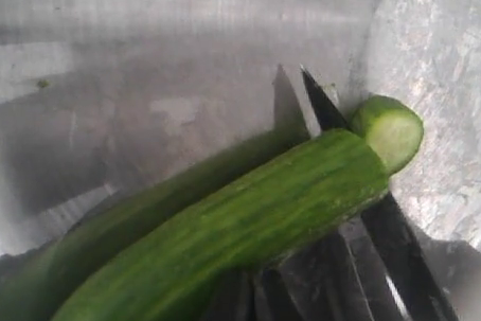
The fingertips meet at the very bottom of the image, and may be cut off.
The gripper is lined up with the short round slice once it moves 39 mm right and 31 mm up.
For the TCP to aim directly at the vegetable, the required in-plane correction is 6 mm left and 17 mm up.
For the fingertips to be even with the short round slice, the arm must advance 41 mm.
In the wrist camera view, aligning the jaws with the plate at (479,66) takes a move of 78 mm right and 42 mm up.
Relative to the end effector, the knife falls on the right.
